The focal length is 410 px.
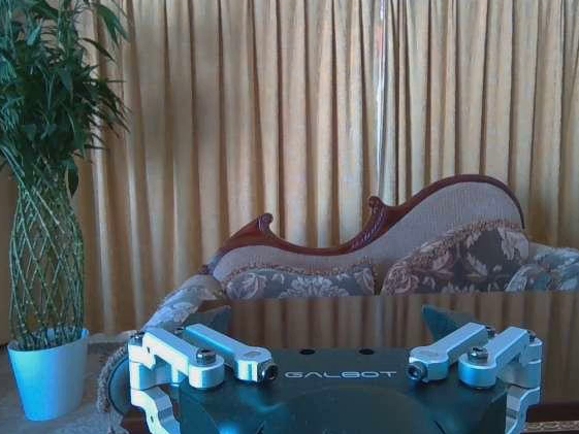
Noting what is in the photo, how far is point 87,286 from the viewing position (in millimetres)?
2602

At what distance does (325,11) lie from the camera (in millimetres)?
2502

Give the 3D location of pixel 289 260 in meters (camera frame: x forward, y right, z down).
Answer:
(2.009, 0.002, 0.214)

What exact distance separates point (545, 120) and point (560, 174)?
0.383 meters

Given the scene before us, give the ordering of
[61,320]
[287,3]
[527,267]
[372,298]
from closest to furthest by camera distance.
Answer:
[372,298], [527,267], [61,320], [287,3]

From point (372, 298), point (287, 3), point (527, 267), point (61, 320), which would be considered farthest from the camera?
point (287, 3)

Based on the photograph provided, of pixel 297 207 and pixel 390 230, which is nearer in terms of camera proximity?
pixel 390 230

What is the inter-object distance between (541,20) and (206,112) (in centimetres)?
224.3

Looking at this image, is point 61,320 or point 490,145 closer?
point 61,320

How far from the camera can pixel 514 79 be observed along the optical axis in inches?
102.09

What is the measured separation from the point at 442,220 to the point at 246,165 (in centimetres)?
123.2

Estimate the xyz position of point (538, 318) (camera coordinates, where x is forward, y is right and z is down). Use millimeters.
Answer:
(742, 470, 191)

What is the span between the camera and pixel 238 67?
2.523 meters

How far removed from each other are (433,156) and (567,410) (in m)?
2.338

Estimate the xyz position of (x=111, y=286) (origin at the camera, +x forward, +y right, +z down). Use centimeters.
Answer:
(259.1, -111.3, 43.5)

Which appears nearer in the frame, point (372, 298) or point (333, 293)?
point (372, 298)

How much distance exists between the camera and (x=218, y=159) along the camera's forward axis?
8.479ft

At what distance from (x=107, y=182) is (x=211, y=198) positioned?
63.4cm

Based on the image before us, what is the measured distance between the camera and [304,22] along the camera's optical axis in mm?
2502

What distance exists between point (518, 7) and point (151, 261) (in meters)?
2.871

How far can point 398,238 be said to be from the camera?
2.053 metres

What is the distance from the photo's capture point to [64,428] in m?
1.801

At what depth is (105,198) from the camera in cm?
255.7
